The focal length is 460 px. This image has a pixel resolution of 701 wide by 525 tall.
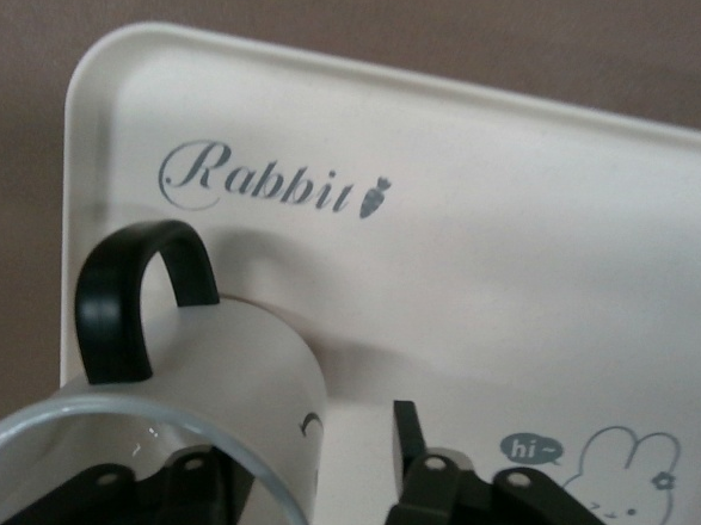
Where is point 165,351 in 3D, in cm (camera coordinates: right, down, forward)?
(-5.2, 2.5, 13.0)

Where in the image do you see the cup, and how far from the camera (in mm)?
[226,387], 121 mm

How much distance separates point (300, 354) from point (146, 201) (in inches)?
3.25

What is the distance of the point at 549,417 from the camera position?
0.639 feet

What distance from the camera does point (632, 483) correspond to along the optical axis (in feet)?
0.665

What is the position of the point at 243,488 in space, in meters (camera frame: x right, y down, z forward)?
(-0.031, 0.065, 0.132)

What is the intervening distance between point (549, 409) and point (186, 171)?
0.576 ft

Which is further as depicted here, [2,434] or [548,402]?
[548,402]

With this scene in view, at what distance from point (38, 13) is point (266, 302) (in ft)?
0.433

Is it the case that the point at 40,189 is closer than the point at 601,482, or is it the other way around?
the point at 40,189

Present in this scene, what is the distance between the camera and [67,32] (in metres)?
0.167

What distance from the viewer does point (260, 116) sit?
0.166 metres

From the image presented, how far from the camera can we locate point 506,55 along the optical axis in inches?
6.39

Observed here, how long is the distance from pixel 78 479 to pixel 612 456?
0.667 ft

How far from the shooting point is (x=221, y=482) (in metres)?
0.112

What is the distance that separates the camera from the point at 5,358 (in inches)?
7.96

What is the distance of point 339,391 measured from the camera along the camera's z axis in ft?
0.639

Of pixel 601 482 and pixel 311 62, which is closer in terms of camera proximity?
pixel 311 62
